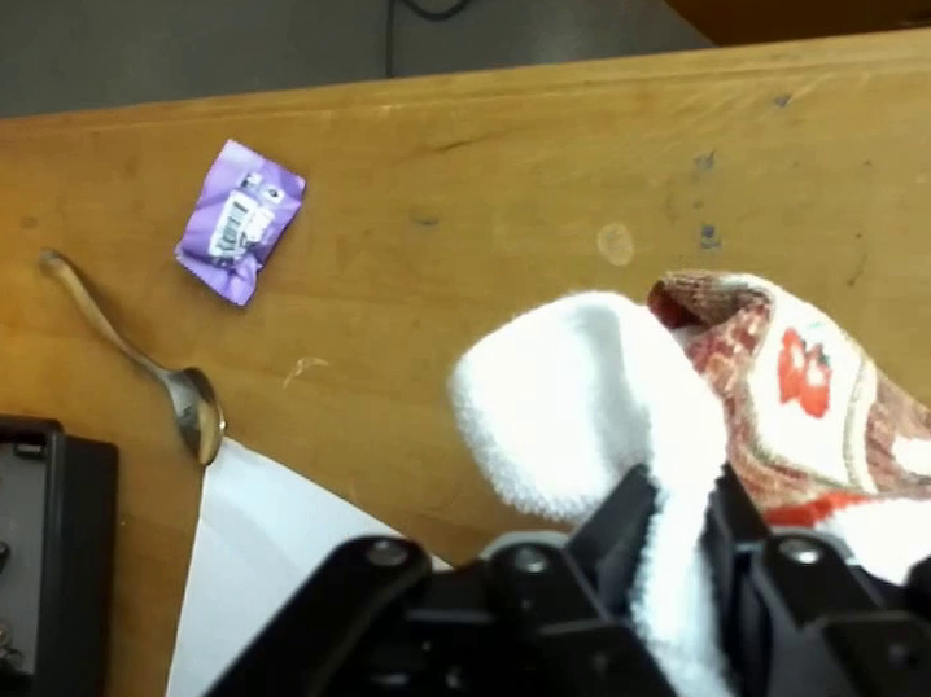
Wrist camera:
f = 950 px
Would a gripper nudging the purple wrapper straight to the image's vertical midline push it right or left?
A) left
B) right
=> B
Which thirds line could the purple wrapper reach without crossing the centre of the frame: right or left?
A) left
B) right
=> A
